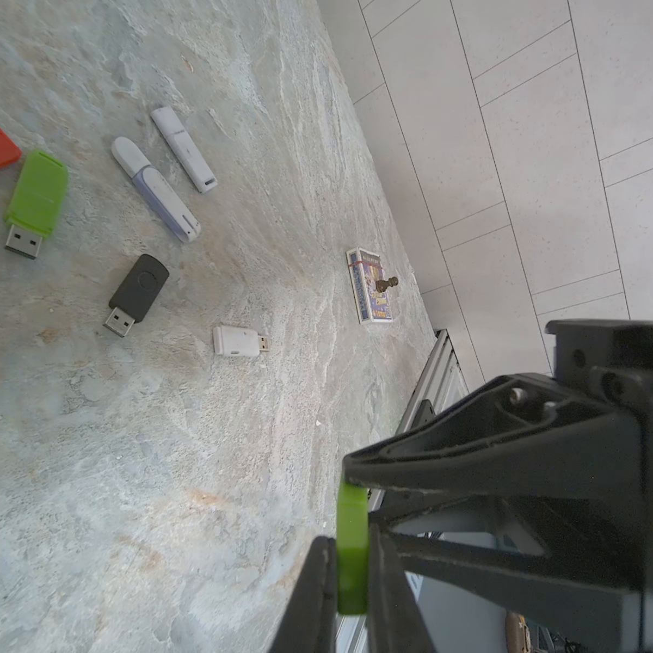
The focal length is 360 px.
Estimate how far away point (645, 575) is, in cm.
9.7
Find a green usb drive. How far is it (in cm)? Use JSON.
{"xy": [32, 214], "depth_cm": 17.4}
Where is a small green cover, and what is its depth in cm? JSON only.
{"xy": [351, 504], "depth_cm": 9.6}
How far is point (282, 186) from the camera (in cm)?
36.5
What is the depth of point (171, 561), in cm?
20.3
